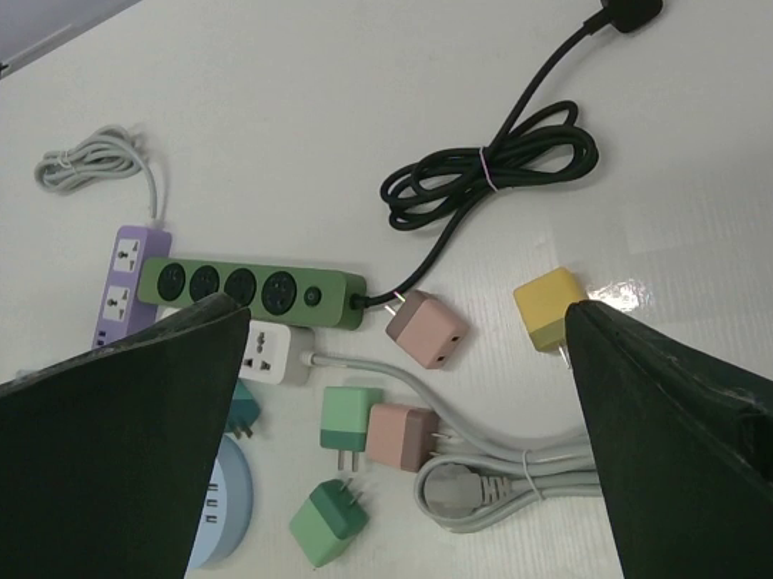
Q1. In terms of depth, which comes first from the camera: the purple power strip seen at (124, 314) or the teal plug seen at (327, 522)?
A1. The teal plug, by the look of it.

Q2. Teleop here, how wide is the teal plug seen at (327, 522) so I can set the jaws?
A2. I'd estimate 5 centimetres.

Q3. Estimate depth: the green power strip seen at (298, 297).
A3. About 45 centimetres from the camera.

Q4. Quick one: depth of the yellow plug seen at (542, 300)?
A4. About 37 centimetres.

